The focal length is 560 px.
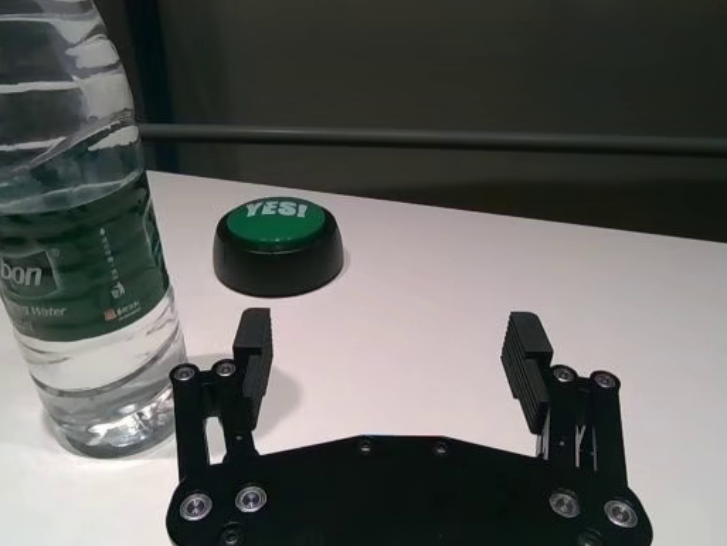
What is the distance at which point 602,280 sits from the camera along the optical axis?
0.38 m

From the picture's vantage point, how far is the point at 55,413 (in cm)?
23.7

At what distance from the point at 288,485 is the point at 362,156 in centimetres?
91.9

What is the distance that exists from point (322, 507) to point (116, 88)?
160mm

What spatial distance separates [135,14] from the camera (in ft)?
2.98

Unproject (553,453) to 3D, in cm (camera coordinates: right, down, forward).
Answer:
(4.3, 4.0, 12.7)

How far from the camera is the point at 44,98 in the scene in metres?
0.17

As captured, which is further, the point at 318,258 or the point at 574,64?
the point at 574,64

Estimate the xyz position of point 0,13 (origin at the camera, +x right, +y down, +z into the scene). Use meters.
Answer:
(-0.106, -0.076, 0.158)

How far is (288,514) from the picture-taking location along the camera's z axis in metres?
0.10

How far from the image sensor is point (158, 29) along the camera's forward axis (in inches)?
36.03

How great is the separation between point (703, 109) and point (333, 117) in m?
0.59

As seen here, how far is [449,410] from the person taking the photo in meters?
0.28

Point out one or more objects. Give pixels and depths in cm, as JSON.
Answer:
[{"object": "bottle", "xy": [51, 223], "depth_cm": 18.6}]

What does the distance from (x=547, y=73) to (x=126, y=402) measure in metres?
0.83

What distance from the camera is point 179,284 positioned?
368 millimetres

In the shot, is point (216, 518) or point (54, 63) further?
point (54, 63)

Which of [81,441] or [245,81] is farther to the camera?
[245,81]
